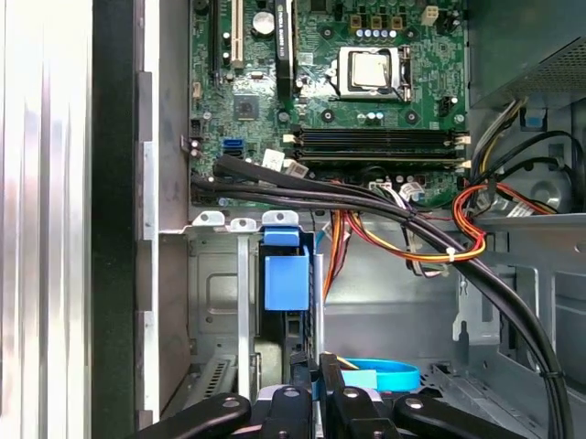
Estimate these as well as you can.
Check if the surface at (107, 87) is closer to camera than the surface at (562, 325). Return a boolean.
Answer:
true
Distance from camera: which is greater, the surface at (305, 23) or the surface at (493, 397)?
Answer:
the surface at (305, 23)
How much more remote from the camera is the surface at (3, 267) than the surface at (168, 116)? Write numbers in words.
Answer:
six centimetres
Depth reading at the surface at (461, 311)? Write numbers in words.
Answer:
twenty-eight centimetres
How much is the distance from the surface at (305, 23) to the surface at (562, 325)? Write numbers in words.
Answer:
thirty-three centimetres
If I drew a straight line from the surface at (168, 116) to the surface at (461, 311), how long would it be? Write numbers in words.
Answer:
twenty-six centimetres
